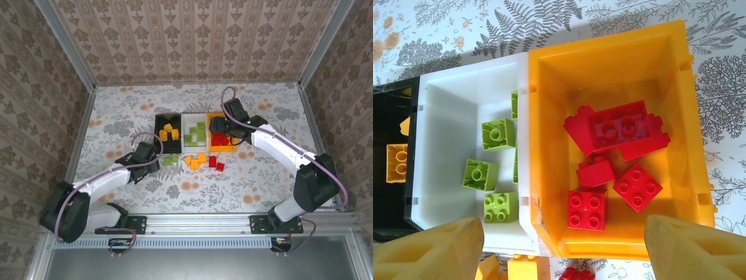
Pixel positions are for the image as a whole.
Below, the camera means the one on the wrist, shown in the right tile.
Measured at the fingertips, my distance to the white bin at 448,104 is 210 millimetres.
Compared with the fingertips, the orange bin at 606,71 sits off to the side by 41 millimetres right.
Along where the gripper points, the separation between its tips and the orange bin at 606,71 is 146 millimetres.
